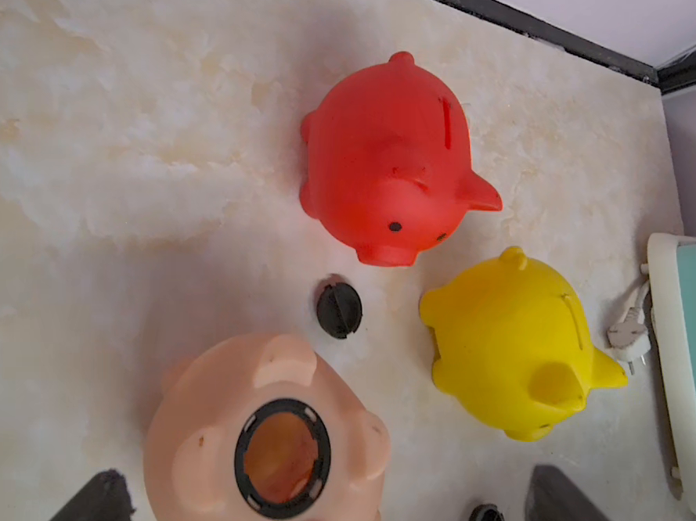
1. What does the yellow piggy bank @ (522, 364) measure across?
approximately 113 mm
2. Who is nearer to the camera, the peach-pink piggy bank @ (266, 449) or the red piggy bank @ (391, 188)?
the peach-pink piggy bank
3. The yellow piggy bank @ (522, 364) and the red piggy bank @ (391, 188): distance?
approximately 147 mm
